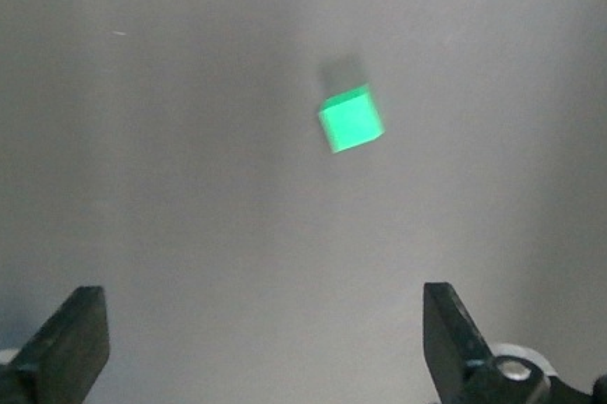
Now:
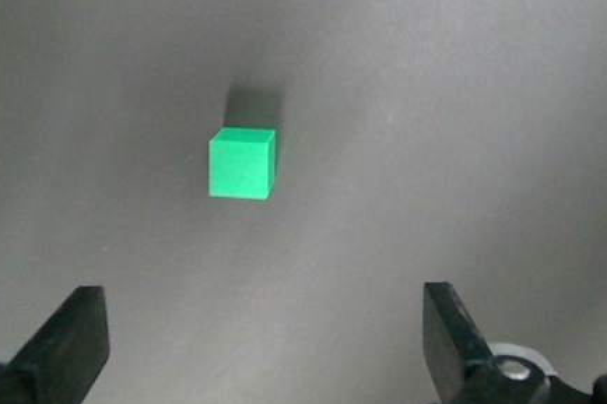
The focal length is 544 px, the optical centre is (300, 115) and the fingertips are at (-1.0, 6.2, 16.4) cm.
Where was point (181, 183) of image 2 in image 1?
[308, 152]
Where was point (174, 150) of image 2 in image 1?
[294, 130]
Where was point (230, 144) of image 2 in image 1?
[338, 106]
